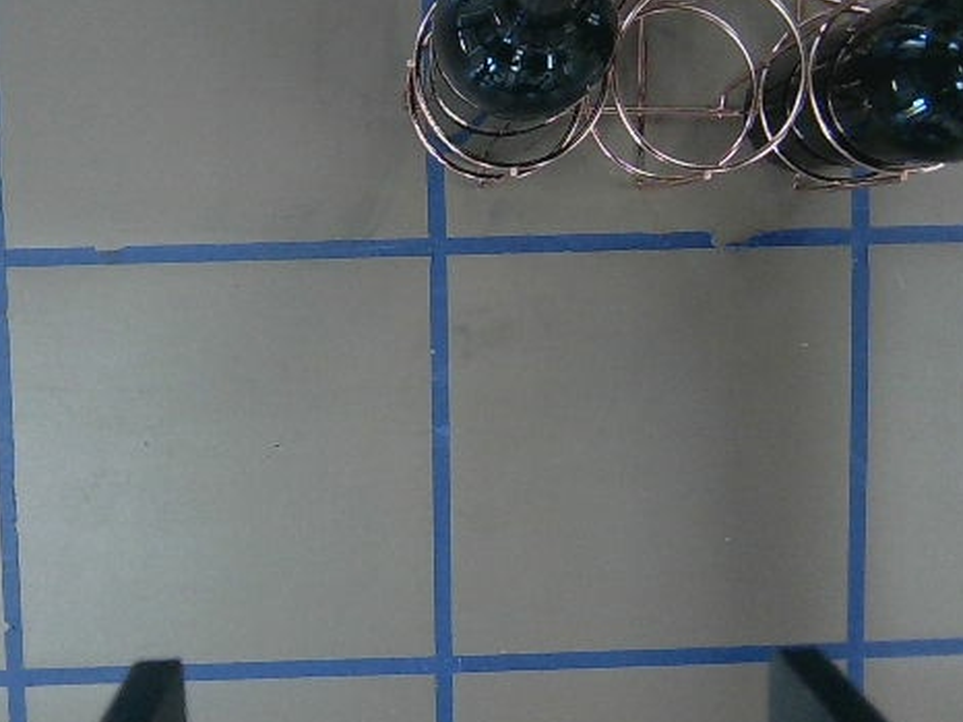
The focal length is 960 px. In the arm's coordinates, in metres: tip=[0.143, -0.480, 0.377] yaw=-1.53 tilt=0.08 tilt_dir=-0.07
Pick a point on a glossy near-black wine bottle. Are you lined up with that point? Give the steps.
Glossy near-black wine bottle: pixel (525, 7)
Spot straight below the gripper: (418, 419)
Gap right in the image ≈ 0.035 m
Gap up in the image ≈ 0.165 m
Image right, in the arm's axes = (cos(yaw), sin(yaw)) = (cos(-1.53), sin(-1.53)) = (0.041, -0.999)
Image up, in the arm's axes = (-sin(yaw), cos(yaw)) = (0.999, 0.041)
Move = gap right × image right + gap up × image up = 0.035 × (0.041, -0.999) + 0.165 × (0.999, 0.041) = (0.166, -0.028) m
Goal = tip + move = (0.143, -0.480) + (0.166, -0.028) = (0.309, -0.508) m
Length of the move = √(0.166² + (-0.028)²) = 0.168 m
Lined up (within 0.02 m)? 0.168 ≥ 0.02, so no
